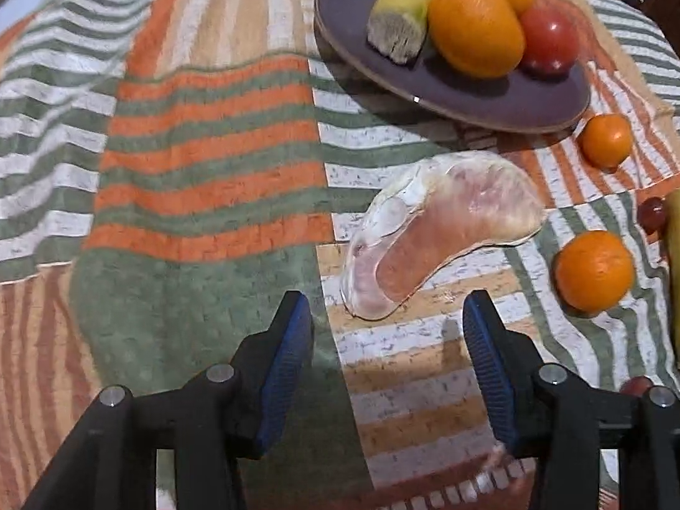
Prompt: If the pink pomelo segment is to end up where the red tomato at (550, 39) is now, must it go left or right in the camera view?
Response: right

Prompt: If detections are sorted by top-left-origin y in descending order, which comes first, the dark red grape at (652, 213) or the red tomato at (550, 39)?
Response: the dark red grape

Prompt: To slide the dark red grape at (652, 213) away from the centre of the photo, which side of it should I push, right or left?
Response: left

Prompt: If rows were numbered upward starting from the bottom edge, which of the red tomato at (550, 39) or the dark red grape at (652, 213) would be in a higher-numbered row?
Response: the red tomato

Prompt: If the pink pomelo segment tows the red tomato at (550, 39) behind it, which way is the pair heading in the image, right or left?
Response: left

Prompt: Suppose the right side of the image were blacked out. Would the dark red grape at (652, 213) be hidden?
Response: yes

